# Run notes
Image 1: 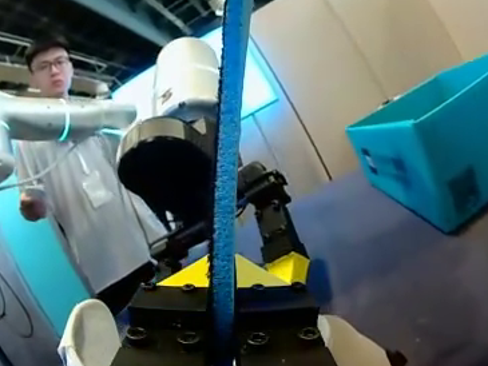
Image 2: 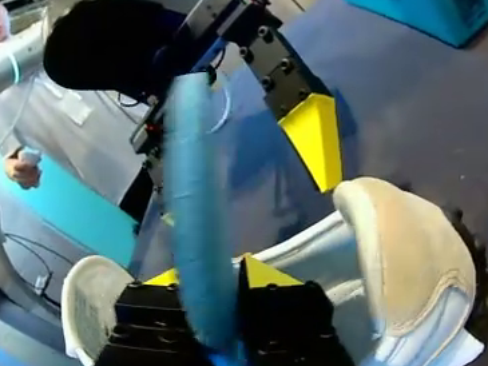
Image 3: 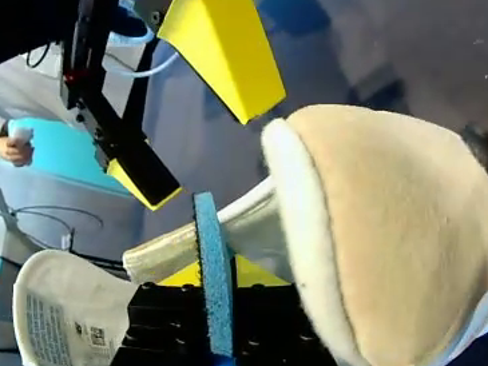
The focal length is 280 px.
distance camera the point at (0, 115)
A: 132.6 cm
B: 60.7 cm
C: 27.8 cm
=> B
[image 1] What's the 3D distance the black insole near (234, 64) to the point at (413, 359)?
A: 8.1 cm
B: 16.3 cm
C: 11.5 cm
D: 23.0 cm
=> D
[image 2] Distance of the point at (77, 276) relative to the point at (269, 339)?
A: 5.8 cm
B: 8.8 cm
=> B
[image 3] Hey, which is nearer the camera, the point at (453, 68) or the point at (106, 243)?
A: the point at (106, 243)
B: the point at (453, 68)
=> B
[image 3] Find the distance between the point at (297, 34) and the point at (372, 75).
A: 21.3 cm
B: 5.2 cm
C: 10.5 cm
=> C
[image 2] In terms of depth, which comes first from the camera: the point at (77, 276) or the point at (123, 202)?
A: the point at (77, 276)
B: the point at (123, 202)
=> A
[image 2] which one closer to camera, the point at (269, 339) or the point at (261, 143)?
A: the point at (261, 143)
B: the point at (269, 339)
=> B
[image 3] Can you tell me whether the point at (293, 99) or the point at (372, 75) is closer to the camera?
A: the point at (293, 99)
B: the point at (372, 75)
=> B
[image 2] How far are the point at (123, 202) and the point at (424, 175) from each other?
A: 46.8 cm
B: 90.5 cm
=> B
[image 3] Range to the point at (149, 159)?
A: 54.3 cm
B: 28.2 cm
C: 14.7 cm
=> C
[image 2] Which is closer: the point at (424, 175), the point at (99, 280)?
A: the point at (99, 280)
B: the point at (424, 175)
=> A
